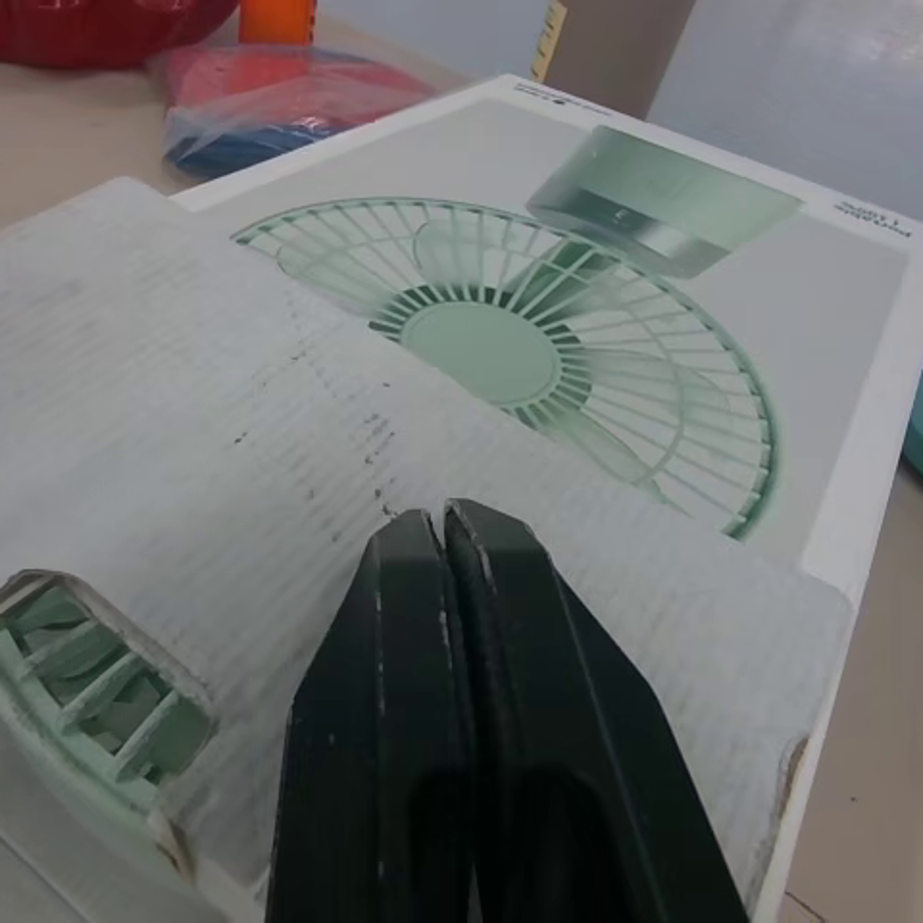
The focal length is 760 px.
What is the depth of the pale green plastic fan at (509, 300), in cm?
15.5
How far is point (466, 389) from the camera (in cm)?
13.0
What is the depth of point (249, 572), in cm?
9.7
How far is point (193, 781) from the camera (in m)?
0.08
